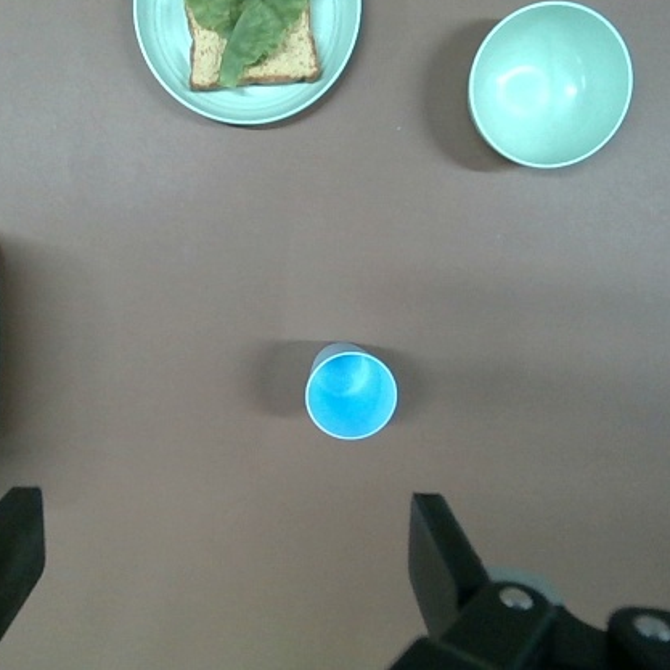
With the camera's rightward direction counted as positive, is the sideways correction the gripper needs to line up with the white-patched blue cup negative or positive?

positive

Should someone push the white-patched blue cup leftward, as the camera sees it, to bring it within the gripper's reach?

yes

